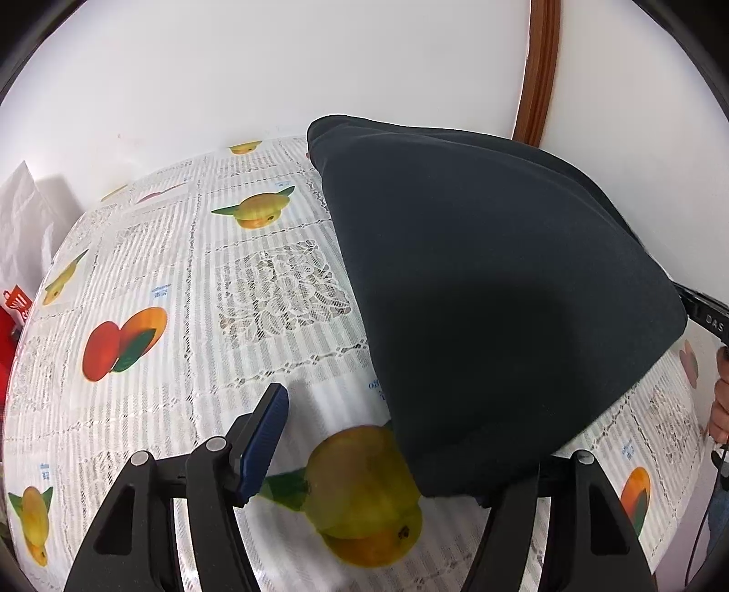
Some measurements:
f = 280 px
Estimate depth: the spot at pixel column 257, row 485. Report lengths in millimeters. Answer: 68 millimetres
which is nearer, the spot at pixel column 485, row 85 or the spot at pixel column 364, row 551 Answer: the spot at pixel column 364, row 551
Depth check: is the spot at pixel column 456, row 283 in front of the spot at pixel column 234, row 147 from the camera's point of view? Yes or no? Answer: yes
quick check: the spot at pixel column 489, row 321 or the spot at pixel column 269, row 306 closer to cam? Answer: the spot at pixel column 489, row 321
how far is the spot at pixel column 257, row 485 from the spot at pixel column 489, row 321 in real life
Report lengths in millimeters. Answer: 95 millimetres
